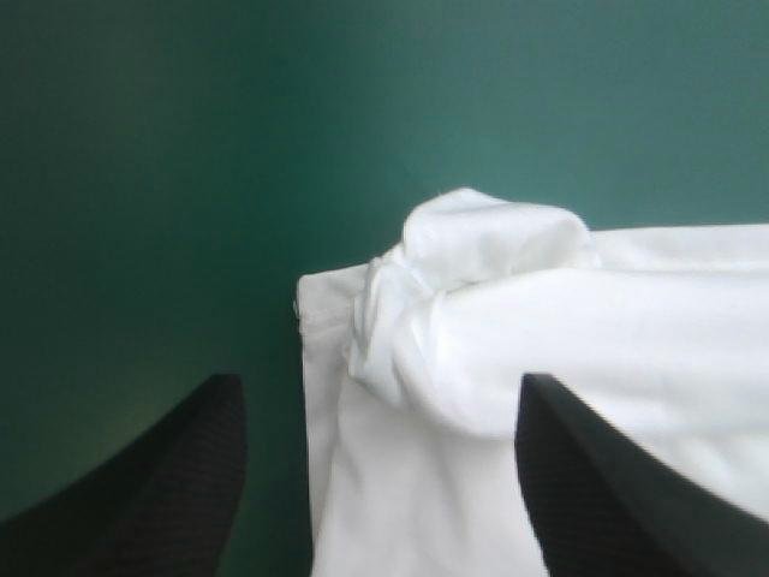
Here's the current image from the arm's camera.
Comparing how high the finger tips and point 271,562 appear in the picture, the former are higher.
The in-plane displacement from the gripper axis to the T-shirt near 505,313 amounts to 5.0 centimeters right and 3.2 centimeters down.
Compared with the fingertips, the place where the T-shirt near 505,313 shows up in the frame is higher.
